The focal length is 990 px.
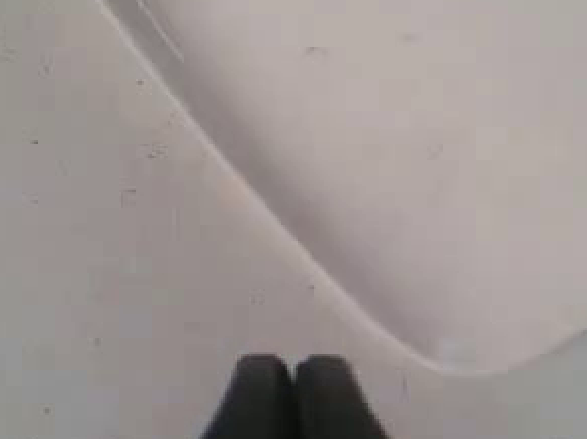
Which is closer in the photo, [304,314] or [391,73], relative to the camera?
[304,314]

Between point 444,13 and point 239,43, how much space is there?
7.6 centimetres

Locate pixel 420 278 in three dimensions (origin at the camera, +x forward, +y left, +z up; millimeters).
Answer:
(293, -37, -17)

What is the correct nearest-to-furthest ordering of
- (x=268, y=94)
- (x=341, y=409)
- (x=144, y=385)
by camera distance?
(x=341, y=409) → (x=144, y=385) → (x=268, y=94)

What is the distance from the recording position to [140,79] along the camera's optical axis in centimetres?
28.8

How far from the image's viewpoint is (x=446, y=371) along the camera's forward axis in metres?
0.282

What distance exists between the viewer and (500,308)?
297 mm

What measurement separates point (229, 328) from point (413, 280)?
0.059 meters

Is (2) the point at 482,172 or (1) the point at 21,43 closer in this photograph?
(1) the point at 21,43

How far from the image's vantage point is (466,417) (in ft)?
0.921

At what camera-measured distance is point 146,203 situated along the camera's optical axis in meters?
0.273

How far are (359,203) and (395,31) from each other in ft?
0.216

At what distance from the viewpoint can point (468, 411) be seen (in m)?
0.282

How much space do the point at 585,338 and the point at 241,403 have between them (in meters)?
0.220

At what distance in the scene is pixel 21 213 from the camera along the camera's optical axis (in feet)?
0.854

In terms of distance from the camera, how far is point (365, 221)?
0.966 ft

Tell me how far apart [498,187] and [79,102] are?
0.433 feet

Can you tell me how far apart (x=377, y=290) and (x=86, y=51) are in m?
0.109

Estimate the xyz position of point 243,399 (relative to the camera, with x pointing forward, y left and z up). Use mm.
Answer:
(104, 5, -19)

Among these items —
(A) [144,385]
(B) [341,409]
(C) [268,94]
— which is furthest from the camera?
(C) [268,94]

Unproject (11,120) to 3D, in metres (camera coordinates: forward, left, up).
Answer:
(0.270, 0.077, 0.027)

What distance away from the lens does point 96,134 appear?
10.89 inches
